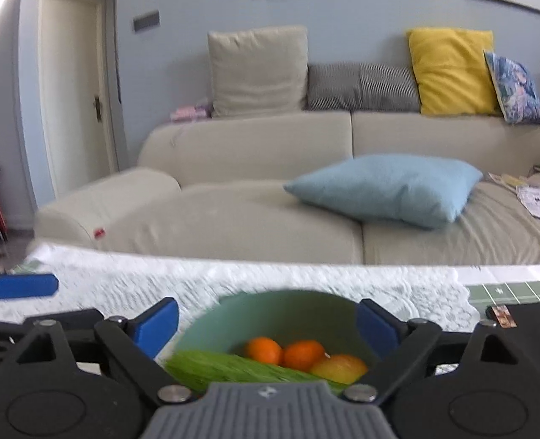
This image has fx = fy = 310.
Need the farther of pixel [240, 185] and pixel [118, 115] from the camera. Use a full sentence. Of the pair pixel [240, 185] and pixel [118, 115], the one farther out is pixel [118, 115].
Could you work out the distance between pixel [100, 86] and pixel [490, 183]? Use a full sentence. Measured in 3D, the distance from pixel [100, 86] to pixel [490, 183] is 3205 mm.
Estimate the camera's range to pixel [100, 86]. Use a full sentence. Along the camera's viewing axis, pixel [100, 86] is 2612 mm out.
Can you tell how far pixel [5, 314] is from the camera? Use a full sentence. The range from the camera to pixel [5, 314] is 424 mm.
Identify the one closer to the camera: pixel [45, 267] or pixel [490, 183]. Use a full sentence. Checking pixel [45, 267] against pixel [490, 183], the one with less depth is pixel [45, 267].
Compute the depth of pixel [289, 184] in camera coordinates. Use a full sentence. Along the camera's viewing axis, pixel [289, 184] is 840 mm out.
